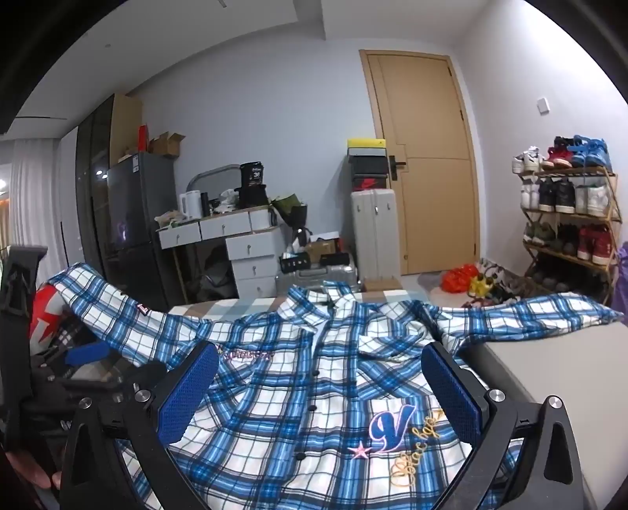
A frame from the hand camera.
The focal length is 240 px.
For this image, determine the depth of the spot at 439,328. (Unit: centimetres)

Roughly 34.8 cm.

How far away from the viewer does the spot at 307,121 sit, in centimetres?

Roughly 164.1 cm.

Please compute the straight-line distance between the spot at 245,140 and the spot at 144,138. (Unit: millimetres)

Roughly 950 mm.

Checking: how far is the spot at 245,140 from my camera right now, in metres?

Roughly 1.701 m.

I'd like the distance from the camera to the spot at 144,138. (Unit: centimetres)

Roughly 143.8 cm.

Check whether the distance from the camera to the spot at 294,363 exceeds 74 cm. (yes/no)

No.

